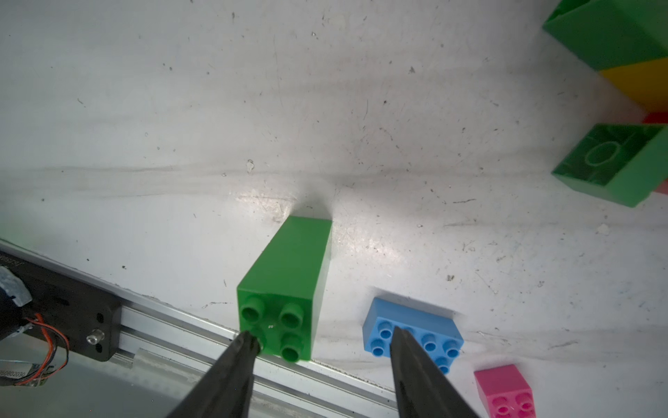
If the box drawn around the green brick seen at (281, 286) is expanded until it covers the blue lego brick seen at (435, 331) too, which vertical edge of the box stays where it was, the left or right one?
A) right
B) left
B
If you set aside whichever of the blue lego brick seen at (435, 331) and the green brick seen at (281, 286) is farther from the camera, is the blue lego brick seen at (435, 331) what remains?
A) yes
B) no
B
Rotate the picture 270 degrees clockwise. Does the green brick seen at (281, 286) end up above or below the pink lego brick seen at (506, 395)?
A) below
B) above
A
Viewed upside down, would the pink lego brick seen at (506, 395) look higher in the photo than the blue lego brick seen at (435, 331)?
A) no
B) yes
B
For the pink lego brick seen at (506, 395) to come late in a sideways sweep across the picture, which side should the sweep start on, right or left?
A) right
B) left
B
